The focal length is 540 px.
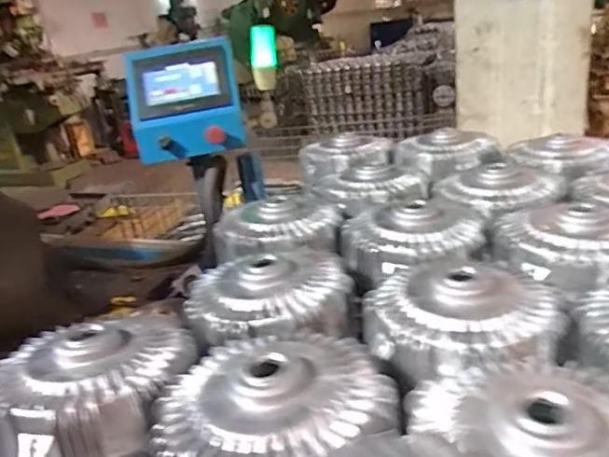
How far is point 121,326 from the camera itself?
556 millimetres

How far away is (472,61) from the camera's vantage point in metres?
1.579

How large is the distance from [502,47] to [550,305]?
123.1cm

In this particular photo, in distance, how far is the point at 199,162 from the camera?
1154 mm

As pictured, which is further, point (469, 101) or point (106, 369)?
point (469, 101)

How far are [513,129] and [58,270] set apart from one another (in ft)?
4.314

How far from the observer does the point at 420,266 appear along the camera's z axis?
24.61 inches

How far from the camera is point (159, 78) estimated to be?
1068mm

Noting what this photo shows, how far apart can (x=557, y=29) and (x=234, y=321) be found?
134.2 cm

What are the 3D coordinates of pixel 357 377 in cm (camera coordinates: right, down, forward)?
(4.3, 12.1, 43.7)

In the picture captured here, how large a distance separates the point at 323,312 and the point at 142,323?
192mm

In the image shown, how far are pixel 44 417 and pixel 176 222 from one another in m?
1.752

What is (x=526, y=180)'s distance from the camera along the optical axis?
793 mm

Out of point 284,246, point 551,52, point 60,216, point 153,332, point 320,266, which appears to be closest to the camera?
point 153,332

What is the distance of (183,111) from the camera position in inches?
42.93

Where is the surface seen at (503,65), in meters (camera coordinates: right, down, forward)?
(0.578, -0.474, 1.561)

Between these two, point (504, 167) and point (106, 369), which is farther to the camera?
point (504, 167)

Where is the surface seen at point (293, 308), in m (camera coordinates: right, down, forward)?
(-0.012, 0.084, 0.566)

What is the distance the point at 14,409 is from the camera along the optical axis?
450mm

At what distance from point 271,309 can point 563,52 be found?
132.0 centimetres

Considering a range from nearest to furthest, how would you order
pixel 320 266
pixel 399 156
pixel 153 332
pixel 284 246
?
pixel 153 332 < pixel 320 266 < pixel 284 246 < pixel 399 156

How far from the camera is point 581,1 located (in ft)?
4.607

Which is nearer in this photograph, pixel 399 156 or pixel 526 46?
pixel 399 156
